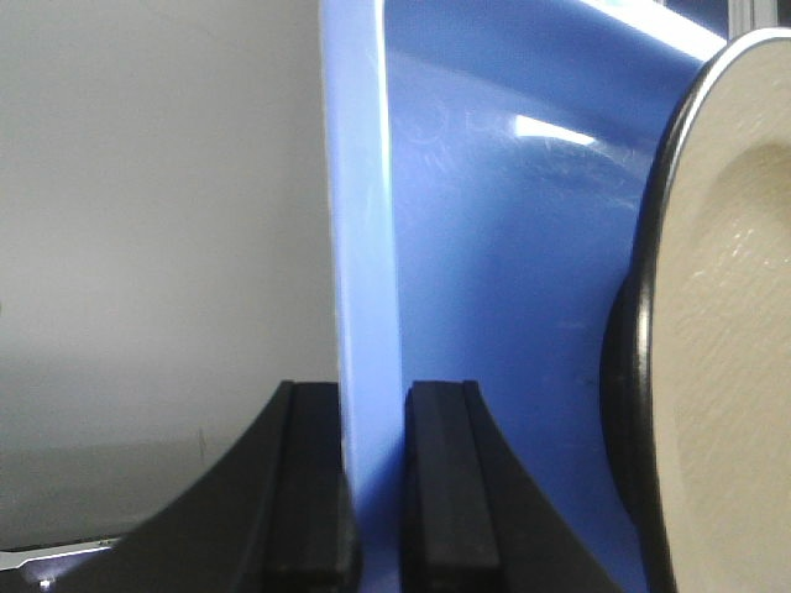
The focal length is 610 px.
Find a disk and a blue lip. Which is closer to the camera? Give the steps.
Disk: at (731, 320), depth ~ 20.9 cm
Blue lip: at (365, 224), depth ~ 11.1 cm
Compare the depths: 11.1 < 20.9
Answer: blue lip
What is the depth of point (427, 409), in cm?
9.8
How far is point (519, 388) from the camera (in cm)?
20.6
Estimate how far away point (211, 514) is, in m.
0.070
